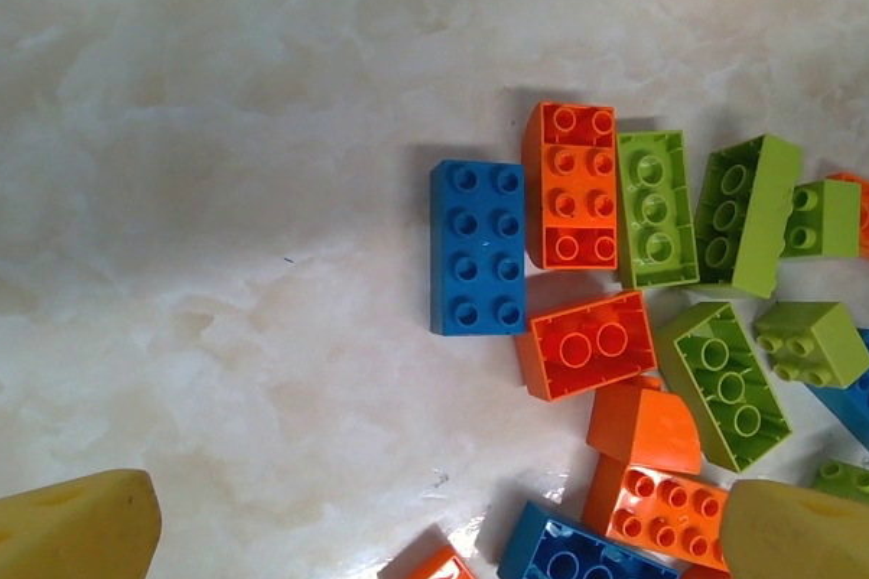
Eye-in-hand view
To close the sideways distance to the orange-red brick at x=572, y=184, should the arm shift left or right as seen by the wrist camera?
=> right
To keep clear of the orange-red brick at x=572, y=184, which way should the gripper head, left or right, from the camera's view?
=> left
